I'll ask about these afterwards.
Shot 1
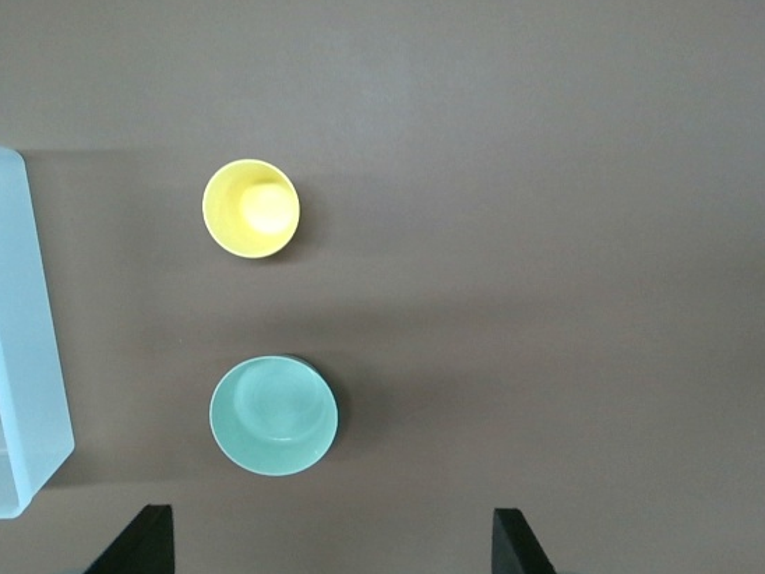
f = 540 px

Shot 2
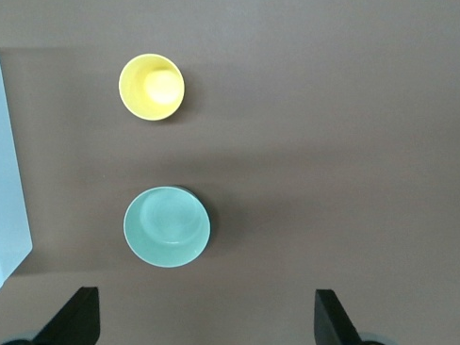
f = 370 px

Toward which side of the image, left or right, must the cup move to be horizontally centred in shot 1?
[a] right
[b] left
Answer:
[a] right
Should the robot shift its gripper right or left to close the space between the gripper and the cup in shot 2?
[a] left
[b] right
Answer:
[a] left
